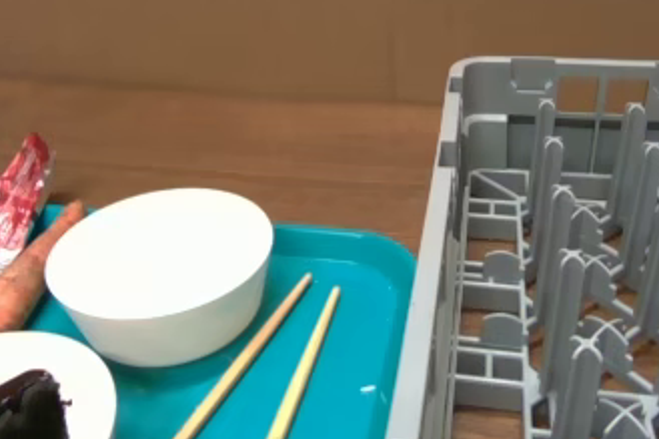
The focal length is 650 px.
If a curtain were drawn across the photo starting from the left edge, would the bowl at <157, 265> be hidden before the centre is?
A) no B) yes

B)

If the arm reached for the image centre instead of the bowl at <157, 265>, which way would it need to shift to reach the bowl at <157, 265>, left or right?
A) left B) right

A)

